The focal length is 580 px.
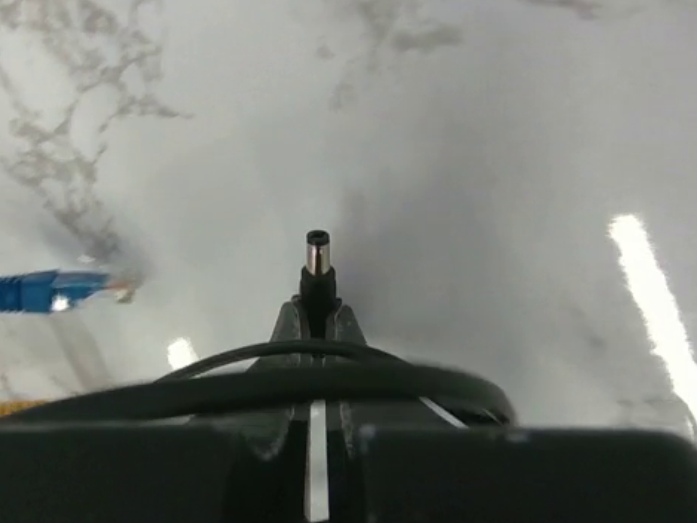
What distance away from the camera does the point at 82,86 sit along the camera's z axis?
15.7cm

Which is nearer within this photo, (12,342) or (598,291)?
(598,291)

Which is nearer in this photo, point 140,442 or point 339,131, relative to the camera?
point 140,442

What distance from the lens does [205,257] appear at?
16.0cm

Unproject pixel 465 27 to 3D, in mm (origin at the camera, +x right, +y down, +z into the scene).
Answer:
(26, -52, 127)

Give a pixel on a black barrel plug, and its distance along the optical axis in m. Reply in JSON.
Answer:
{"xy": [318, 269], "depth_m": 0.126}

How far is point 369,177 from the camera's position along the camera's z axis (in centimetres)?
14.2

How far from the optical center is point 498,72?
0.420 feet

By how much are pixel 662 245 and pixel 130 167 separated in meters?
0.135

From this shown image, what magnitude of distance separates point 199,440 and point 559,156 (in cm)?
11.5

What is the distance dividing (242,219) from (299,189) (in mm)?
18

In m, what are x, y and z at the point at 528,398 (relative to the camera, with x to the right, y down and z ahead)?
(0.044, 0.034, 0.145)

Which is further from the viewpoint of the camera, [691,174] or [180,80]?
[180,80]

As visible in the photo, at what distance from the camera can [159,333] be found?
17.2 cm

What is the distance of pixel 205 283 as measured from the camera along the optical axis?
0.163 m

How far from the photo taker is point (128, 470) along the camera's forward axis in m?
0.033

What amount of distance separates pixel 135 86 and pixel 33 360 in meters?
0.100

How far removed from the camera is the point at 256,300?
159 mm

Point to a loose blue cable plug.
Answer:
(42,291)
